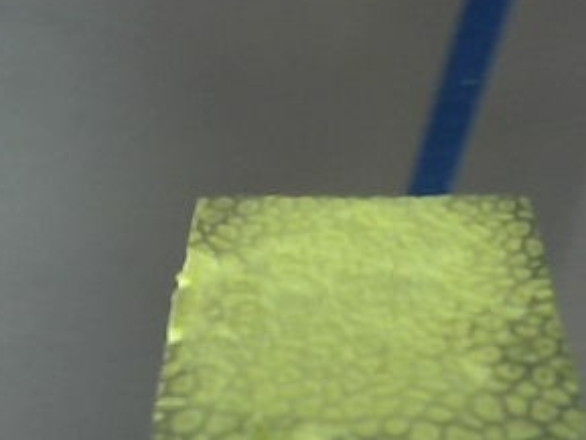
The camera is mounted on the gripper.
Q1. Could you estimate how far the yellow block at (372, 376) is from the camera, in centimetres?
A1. 13.2 cm or so.

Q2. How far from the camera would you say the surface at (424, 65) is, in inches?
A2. Depth: 7.7 in.

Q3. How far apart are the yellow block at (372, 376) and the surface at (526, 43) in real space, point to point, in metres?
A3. Somewhere around 0.094 m.

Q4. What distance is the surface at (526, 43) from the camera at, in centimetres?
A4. That's 19.5 cm.

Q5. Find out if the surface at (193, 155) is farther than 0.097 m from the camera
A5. Yes

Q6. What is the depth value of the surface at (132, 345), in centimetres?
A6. Close to 23.0 cm.

